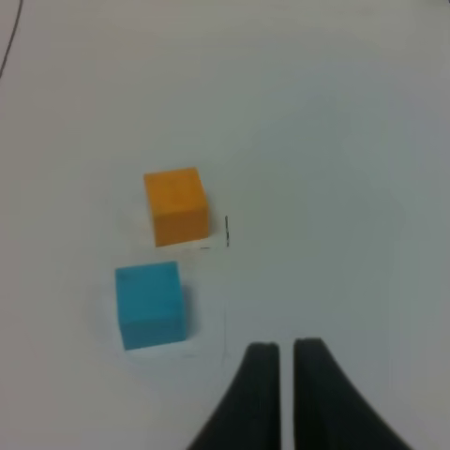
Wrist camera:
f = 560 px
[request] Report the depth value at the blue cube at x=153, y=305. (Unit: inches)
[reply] Roughly 14.1 inches
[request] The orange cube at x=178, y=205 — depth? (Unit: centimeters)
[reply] Roughly 40.5 centimeters
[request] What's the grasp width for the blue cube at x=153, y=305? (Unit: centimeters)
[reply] Roughly 4.2 centimeters
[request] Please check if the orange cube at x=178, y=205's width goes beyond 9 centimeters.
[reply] No
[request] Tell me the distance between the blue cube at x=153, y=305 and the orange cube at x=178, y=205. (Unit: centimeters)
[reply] Roughly 8.0 centimeters
